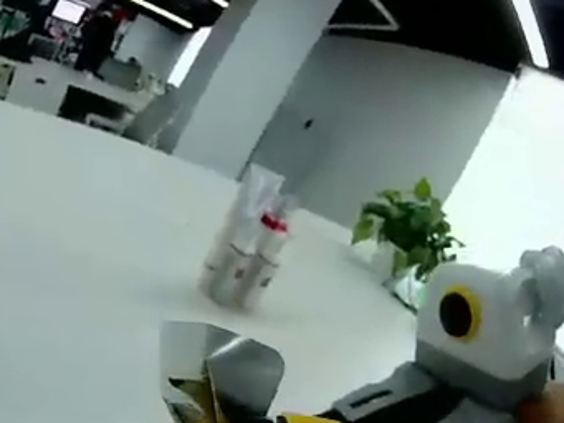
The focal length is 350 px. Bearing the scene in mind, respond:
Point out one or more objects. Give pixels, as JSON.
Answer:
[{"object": "tube", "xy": [214, 379]}]

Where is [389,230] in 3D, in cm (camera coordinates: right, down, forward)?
(36.0, 5.7, 113.7)

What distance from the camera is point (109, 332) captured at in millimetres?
291

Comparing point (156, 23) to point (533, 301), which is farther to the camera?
point (156, 23)

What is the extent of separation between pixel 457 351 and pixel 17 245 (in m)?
0.42

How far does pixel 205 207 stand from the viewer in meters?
0.83

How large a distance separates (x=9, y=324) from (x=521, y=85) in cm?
311.1

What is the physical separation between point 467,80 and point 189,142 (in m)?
2.45

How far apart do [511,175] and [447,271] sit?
2.52m

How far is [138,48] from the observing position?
16.053 feet

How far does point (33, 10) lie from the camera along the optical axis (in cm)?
345.9

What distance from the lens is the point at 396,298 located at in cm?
103.3

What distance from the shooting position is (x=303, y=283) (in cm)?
71.3

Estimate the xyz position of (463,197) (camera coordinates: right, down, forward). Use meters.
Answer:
(1.339, -0.139, 2.342)

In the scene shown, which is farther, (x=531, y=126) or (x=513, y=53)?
(x=513, y=53)

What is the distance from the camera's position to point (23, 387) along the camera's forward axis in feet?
0.59

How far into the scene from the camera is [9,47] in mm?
1671

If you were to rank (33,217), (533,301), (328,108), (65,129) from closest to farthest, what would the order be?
(533,301) < (33,217) < (65,129) < (328,108)
